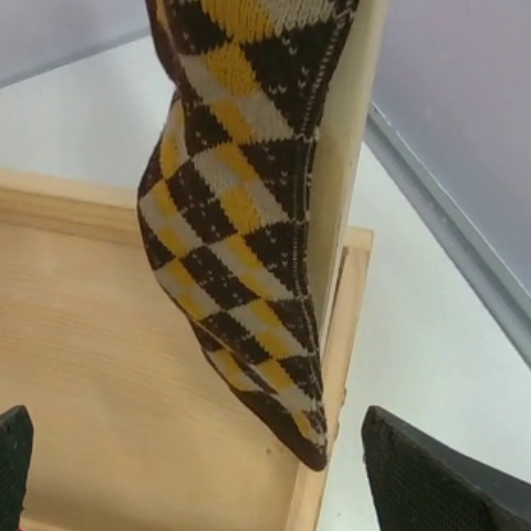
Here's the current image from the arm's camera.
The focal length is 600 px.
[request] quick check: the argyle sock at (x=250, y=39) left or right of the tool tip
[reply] Right.
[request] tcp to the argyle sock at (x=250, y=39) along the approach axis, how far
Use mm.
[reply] 30 mm.
